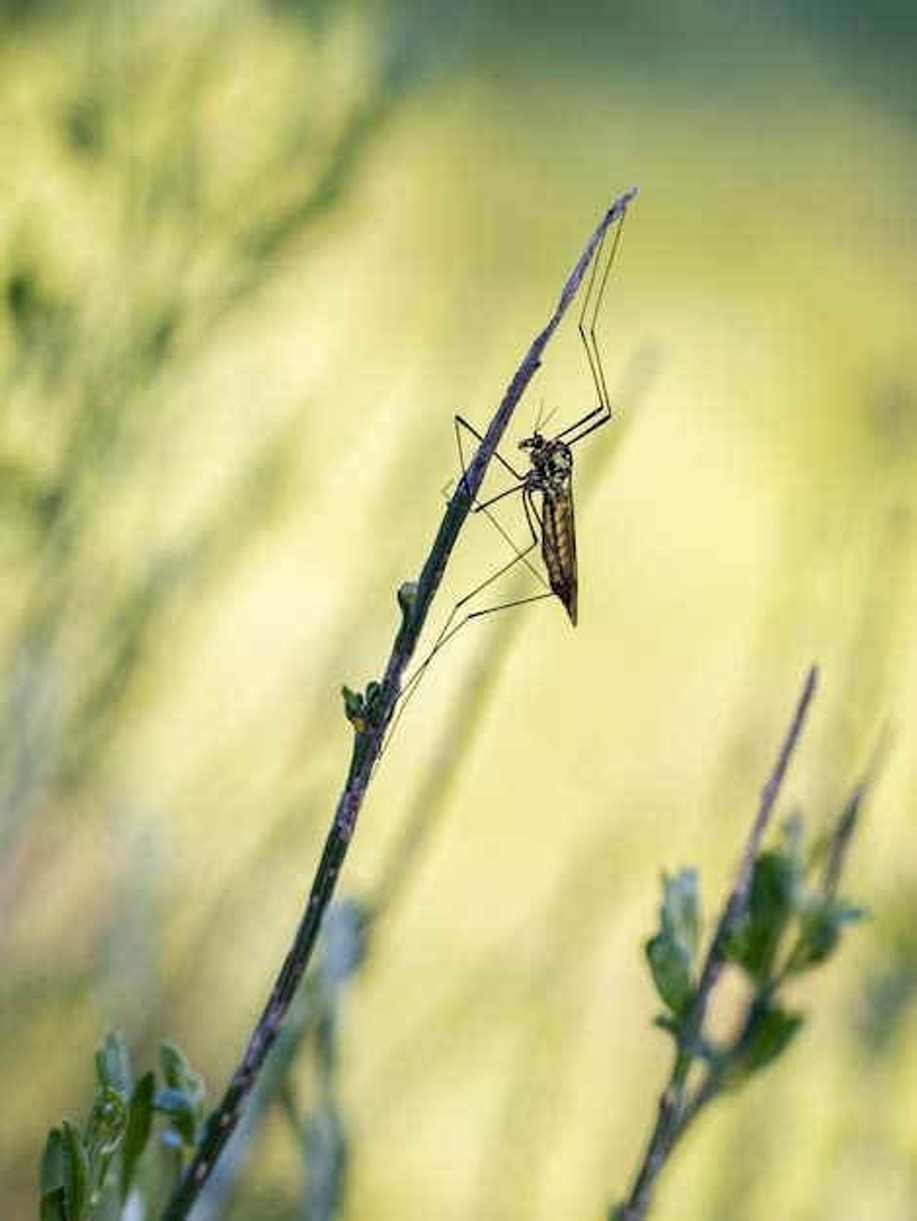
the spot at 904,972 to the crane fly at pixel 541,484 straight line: 6.4 cm
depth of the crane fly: 19.8 cm
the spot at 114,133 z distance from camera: 21.7 cm
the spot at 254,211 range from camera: 22.3 cm
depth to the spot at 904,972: 23.3 cm
